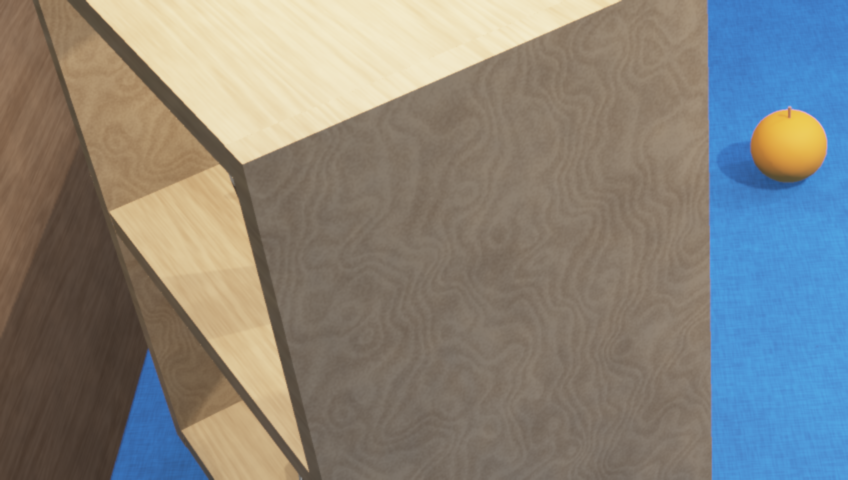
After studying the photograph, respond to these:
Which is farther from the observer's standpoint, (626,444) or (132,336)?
(132,336)

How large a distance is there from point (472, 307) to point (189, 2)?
0.674ft

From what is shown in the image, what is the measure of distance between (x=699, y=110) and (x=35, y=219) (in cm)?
99.2

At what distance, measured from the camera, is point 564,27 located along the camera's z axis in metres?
0.65

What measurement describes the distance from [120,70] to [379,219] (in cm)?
31.1

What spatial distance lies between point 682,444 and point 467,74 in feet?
1.07

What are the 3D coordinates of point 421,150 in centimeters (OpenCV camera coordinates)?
(-0.1, -4.0, 64.2)

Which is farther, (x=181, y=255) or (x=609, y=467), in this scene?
(x=181, y=255)

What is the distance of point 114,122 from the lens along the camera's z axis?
0.91 metres

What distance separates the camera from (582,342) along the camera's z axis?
76.5 cm

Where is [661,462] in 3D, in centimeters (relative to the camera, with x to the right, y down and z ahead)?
(14.1, 13.2, 85.8)

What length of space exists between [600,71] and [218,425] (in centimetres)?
49.9

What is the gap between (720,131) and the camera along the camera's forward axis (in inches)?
51.23

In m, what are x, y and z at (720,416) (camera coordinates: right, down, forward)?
(0.211, 0.125, 1.028)

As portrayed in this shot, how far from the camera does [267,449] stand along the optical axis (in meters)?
1.03

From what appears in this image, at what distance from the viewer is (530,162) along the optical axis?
0.68 metres

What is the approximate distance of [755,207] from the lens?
1.21 metres

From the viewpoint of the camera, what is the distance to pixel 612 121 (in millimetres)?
696

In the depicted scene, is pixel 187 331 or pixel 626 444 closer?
pixel 626 444

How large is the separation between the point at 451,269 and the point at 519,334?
69 millimetres

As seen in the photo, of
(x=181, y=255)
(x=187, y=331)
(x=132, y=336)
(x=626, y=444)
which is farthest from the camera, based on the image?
(x=132, y=336)

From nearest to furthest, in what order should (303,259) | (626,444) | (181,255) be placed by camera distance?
(303,259)
(626,444)
(181,255)

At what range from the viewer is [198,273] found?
0.88 metres
